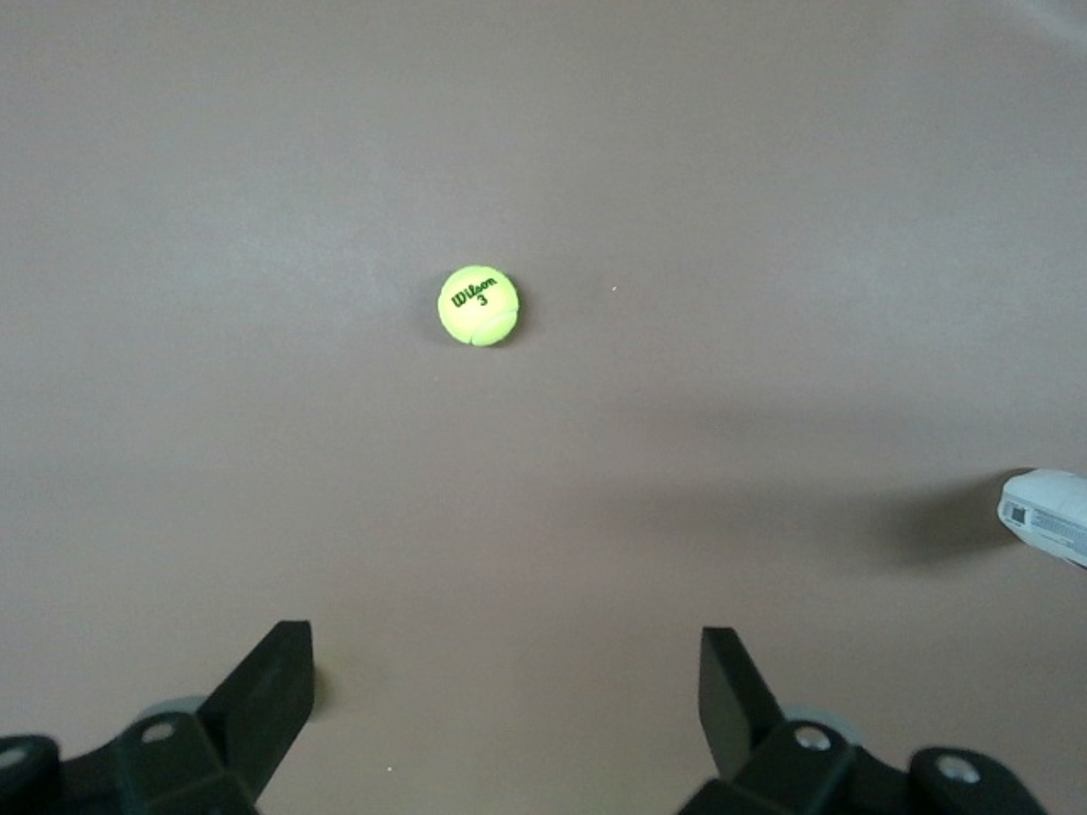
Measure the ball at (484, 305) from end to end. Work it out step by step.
Actual size ≈ 6.7 cm
Edge pixels: (439, 305), (518, 305)
Apparent size = 518 - 439 = 79 px
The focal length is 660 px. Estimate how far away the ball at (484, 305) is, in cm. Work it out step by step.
Depth = focal length * actual size / apparent size = 660 * 6.7 / 79 = 56.0 cm
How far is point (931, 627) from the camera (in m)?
0.65
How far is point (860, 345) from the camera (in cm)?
61.4
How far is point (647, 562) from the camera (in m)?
0.64
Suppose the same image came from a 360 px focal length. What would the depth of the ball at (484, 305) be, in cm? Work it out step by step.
Depth = focal length * actual size / apparent size = 360 * 6.7 / 79 = 30.5 cm
